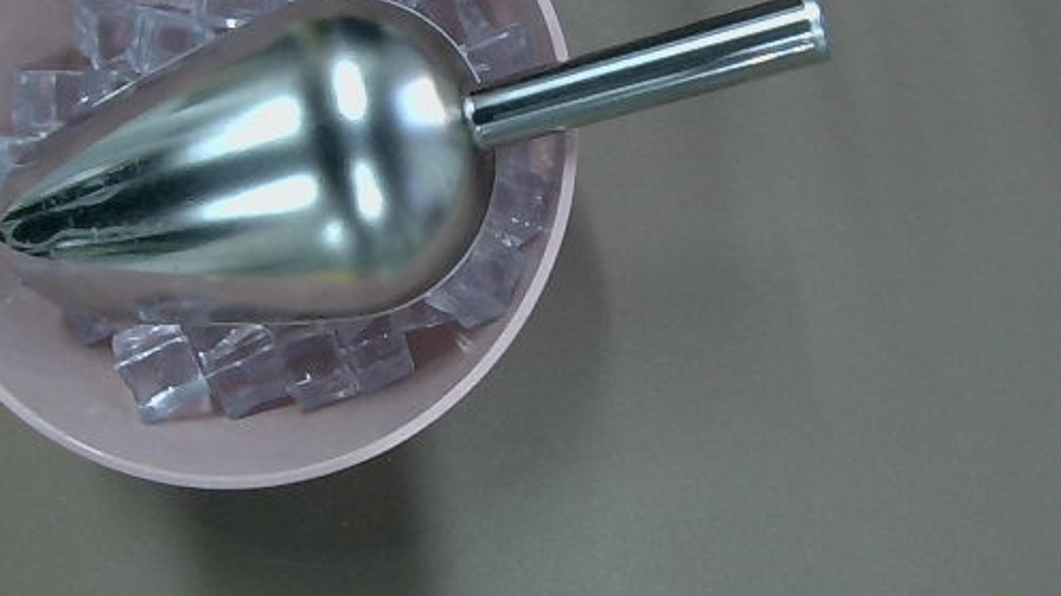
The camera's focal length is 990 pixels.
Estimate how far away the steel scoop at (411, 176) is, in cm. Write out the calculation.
Physical size ~ 8.2 cm
Opposite edges: (407, 11), (415, 300)
Size in the image = sqrt((415 - 407)**2 + (300 - 11)**2) = 289 px
Distance from the camera = focal length * physical size / size in the image = 990 * 8.2 / 289 = 28.1 cm
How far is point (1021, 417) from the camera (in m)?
0.364
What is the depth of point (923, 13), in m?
0.372
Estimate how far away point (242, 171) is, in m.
0.273
